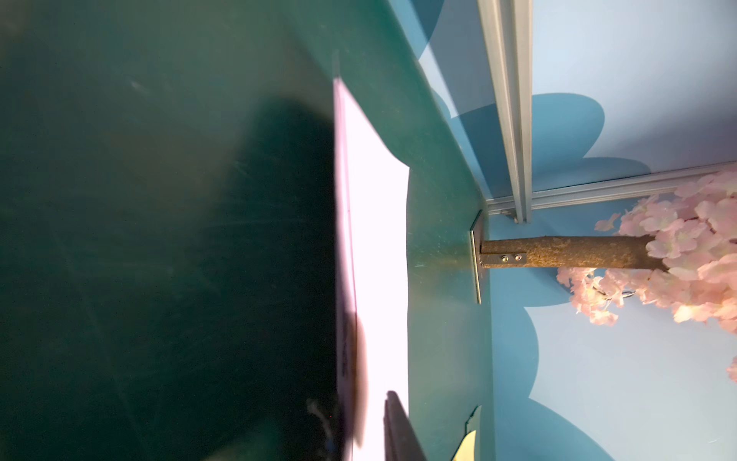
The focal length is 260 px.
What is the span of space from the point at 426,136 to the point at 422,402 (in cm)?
23.9

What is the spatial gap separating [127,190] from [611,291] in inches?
25.28

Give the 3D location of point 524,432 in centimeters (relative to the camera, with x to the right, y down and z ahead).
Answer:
(40.4, 42.1, 64.1)

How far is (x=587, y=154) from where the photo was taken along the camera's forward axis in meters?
0.46

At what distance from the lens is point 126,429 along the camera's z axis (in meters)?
0.06

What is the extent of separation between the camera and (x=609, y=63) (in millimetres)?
266

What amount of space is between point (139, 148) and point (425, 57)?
0.27 m

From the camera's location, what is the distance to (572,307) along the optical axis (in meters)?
0.61

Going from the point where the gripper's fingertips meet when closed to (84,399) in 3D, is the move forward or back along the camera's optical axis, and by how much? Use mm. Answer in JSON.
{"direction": "back", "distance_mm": 39}

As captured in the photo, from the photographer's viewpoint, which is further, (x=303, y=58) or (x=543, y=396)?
(x=543, y=396)

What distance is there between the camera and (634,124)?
14.48 inches

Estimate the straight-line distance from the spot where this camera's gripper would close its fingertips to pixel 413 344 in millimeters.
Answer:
132

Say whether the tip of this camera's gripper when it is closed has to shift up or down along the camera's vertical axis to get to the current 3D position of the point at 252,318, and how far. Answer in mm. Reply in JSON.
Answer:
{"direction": "up", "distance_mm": 28}

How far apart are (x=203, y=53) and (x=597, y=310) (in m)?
0.72

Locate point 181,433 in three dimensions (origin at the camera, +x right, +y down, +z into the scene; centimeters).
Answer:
(-5.1, 4.8, 7.2)

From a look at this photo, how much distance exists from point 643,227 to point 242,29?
1.722ft

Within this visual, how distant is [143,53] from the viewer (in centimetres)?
6.7

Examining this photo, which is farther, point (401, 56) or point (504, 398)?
point (504, 398)

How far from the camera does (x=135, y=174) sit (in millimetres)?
65

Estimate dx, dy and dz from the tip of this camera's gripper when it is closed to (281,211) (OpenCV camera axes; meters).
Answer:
(-0.033, -0.065, 0.009)

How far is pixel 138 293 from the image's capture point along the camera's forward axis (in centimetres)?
6.5

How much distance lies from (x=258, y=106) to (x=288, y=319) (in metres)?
0.08

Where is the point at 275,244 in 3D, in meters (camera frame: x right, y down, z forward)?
(-0.035, -0.002, 0.101)

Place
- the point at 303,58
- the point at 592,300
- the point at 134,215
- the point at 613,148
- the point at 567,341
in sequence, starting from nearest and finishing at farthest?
1. the point at 134,215
2. the point at 303,58
3. the point at 613,148
4. the point at 592,300
5. the point at 567,341

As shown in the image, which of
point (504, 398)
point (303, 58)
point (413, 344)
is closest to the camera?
point (303, 58)

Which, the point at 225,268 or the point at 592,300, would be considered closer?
the point at 225,268

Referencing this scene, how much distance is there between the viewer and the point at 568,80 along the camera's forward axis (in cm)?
28.8
